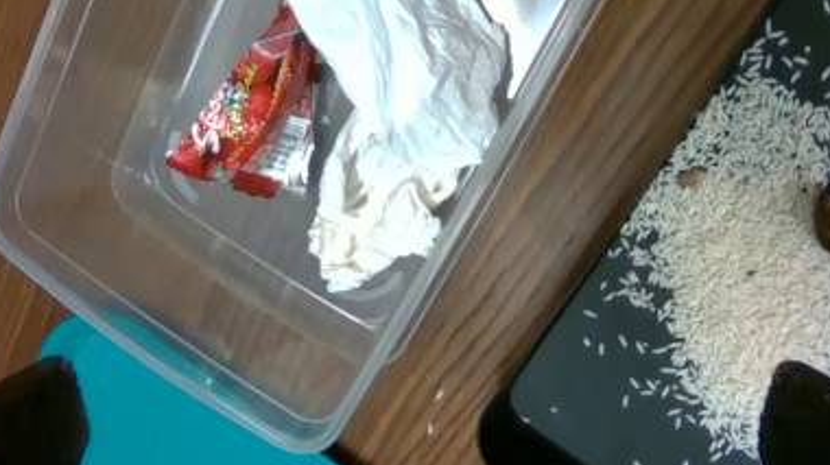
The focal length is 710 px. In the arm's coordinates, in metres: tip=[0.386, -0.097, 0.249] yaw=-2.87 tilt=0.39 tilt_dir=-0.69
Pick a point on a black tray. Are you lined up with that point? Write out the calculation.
Black tray: pixel (564, 439)
Where the gripper would land: (544, 155)
Offset right in the image ≈ 0.016 m
Offset up in the image ≈ -0.141 m
Image right, in the arm's axes = (cos(yaw), sin(yaw)) = (cos(-2.87), sin(-2.87)) = (-0.963, -0.268)
Image up, in the arm's axes = (-sin(yaw), cos(yaw)) = (0.268, -0.963)
Move = offset right · image right + offset up · image up = 0.016 · (-0.963, -0.268) + (-0.141) · (0.268, -0.963) = (-0.053, 0.131) m
Target = tip + move = (0.386, -0.097) + (-0.053, 0.131) = (0.333, 0.034) m
Length of the move = √((-0.053)² + 0.131²) = 0.141 m
Lined up (within 0.02 m)? 0.141 ≥ 0.02, so no
